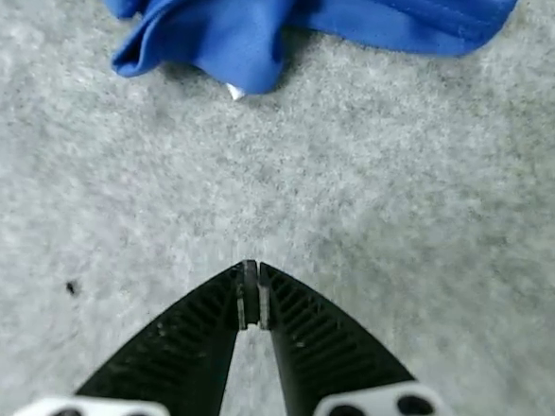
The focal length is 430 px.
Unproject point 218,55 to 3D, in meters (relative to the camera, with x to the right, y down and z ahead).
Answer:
(-0.022, -0.056, 0.157)

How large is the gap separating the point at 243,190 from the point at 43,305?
3.57 inches

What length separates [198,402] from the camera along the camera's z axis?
82 millimetres

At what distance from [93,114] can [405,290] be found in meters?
0.140

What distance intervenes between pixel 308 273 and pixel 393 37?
0.313 ft

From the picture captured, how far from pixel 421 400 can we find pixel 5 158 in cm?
17.0

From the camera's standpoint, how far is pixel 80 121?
169 millimetres

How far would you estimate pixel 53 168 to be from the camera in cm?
17.0

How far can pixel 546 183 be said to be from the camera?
6.35 inches

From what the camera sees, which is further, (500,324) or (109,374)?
(500,324)

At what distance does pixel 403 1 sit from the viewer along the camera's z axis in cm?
15.5

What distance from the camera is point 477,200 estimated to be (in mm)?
163

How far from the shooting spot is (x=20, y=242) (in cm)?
17.0

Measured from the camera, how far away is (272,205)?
0.546ft

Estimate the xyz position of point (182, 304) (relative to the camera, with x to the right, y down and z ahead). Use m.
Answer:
(-0.024, 0.025, 0.110)

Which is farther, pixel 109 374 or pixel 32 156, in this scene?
pixel 32 156

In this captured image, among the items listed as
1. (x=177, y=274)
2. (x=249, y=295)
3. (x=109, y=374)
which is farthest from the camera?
(x=177, y=274)

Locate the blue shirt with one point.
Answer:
(295, 18)
